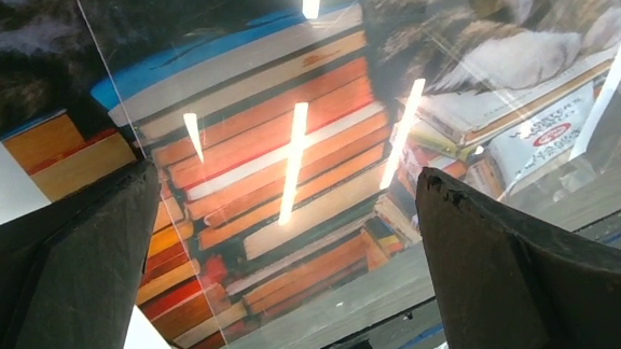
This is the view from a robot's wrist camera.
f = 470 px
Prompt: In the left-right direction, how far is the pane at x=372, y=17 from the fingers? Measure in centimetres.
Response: right: 2.9 cm

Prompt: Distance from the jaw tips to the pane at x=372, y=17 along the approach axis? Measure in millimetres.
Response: about 40 mm

